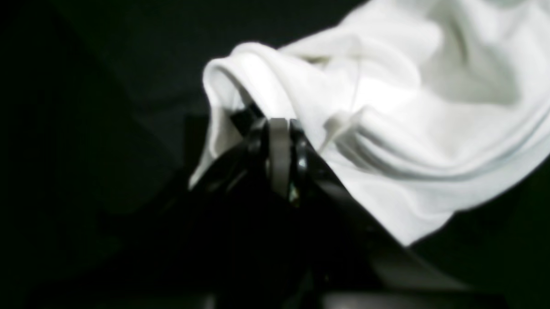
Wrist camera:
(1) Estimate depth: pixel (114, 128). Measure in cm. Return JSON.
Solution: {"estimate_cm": 16.8}
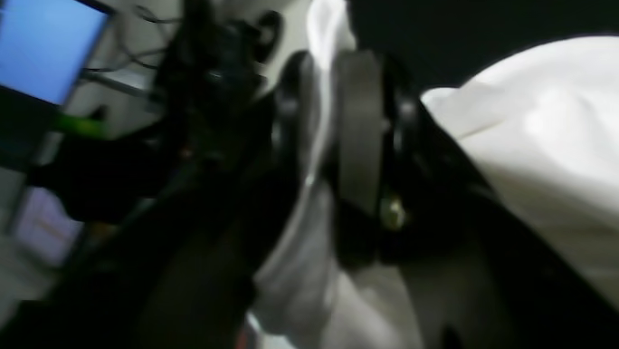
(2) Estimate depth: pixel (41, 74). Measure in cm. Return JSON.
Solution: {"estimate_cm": 90.1}
